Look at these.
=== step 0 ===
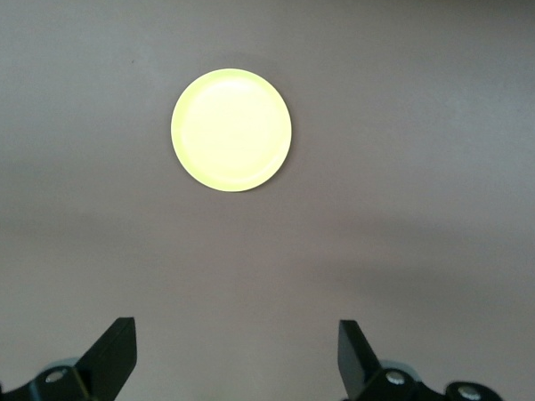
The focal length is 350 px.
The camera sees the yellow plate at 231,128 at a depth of 53.9 centimetres.
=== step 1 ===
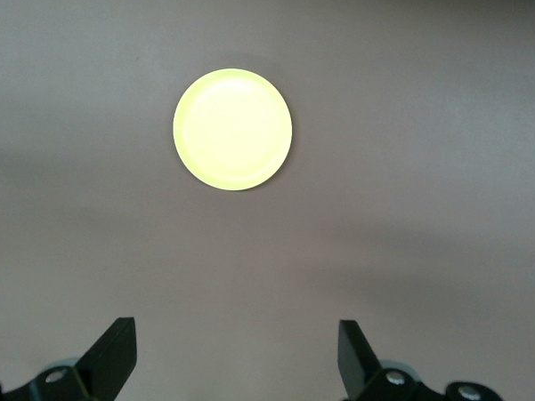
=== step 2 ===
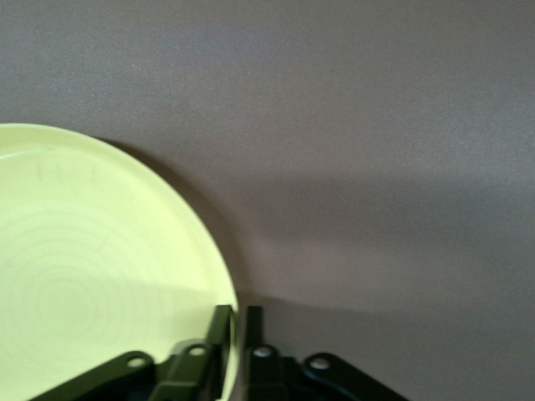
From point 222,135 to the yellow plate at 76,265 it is 9.6 centimetres.
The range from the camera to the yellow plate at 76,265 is 16.5 centimetres.
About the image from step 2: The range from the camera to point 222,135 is 15.7 centimetres.
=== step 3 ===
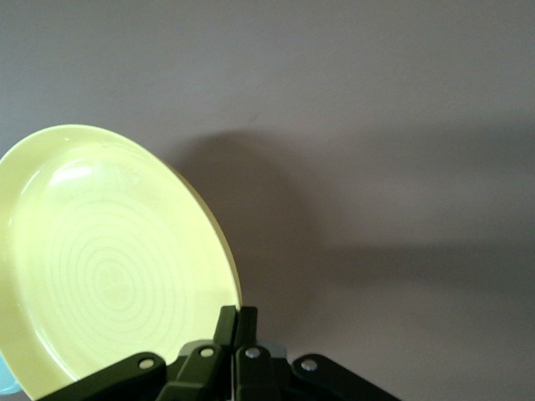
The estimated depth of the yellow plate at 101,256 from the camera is 21.5 centimetres.
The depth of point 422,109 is 21.7 centimetres.
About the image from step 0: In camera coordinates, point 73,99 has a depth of 54.5 centimetres.
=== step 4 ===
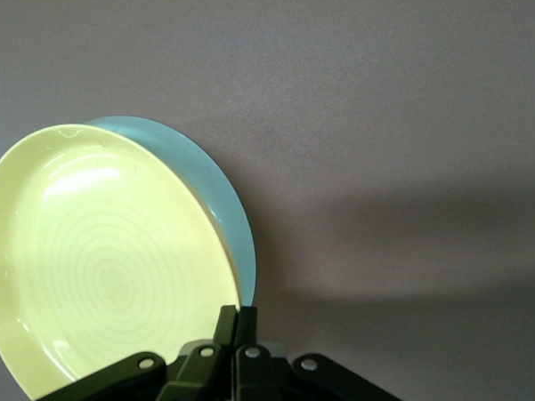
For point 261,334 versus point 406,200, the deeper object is point 261,334.
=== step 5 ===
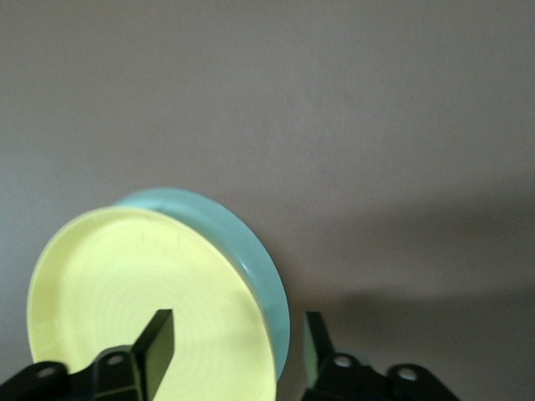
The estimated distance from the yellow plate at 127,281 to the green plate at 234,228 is 8.5 centimetres.
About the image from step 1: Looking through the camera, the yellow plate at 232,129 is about 54.6 centimetres away.
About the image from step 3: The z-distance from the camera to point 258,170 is 25.8 centimetres.
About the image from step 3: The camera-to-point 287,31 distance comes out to 22.8 centimetres.
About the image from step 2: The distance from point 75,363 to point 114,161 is 10.8 centimetres.
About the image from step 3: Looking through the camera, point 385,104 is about 22.2 centimetres away.
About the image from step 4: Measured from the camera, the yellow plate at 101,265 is 21.4 centimetres away.
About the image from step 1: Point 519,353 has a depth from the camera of 59.5 centimetres.
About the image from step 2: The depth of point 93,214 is 16.0 centimetres.
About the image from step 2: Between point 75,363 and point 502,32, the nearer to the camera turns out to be point 502,32.
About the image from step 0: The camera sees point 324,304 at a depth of 59.1 centimetres.
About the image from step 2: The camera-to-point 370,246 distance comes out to 16.3 centimetres.
